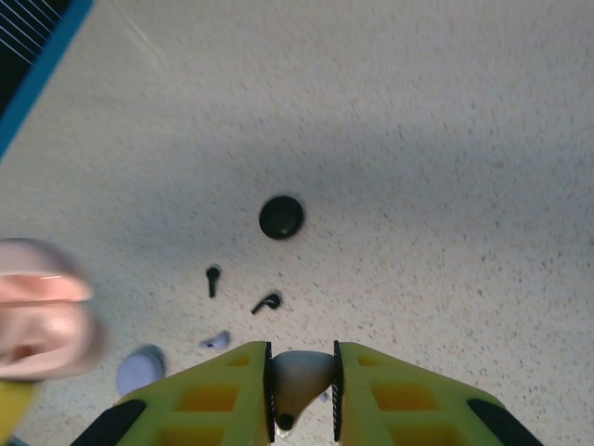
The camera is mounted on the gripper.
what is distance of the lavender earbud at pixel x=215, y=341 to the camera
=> Approximately 14.3 inches
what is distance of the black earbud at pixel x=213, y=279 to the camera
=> Approximately 15.4 inches
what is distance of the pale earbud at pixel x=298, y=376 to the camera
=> Approximately 3.2 inches
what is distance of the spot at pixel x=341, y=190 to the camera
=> Approximately 15.5 inches
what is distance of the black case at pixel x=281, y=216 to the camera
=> Approximately 15.0 inches
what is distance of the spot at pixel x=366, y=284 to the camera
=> Approximately 13.8 inches
